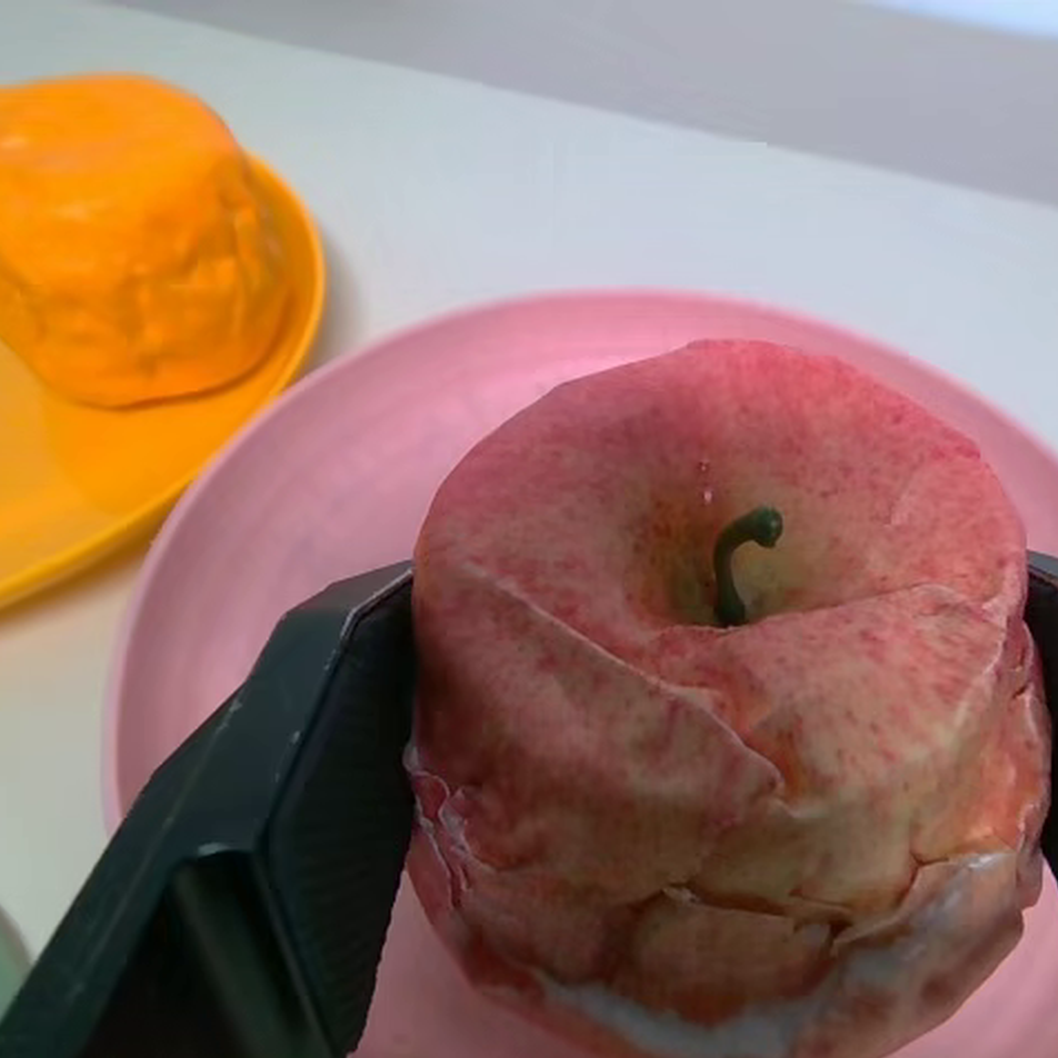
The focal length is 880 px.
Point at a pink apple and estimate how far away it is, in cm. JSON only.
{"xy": [723, 712], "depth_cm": 6.8}
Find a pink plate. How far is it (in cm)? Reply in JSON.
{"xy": [358, 470], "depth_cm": 19.5}
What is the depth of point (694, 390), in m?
0.095
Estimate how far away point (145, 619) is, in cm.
15.8
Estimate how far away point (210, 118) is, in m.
0.204
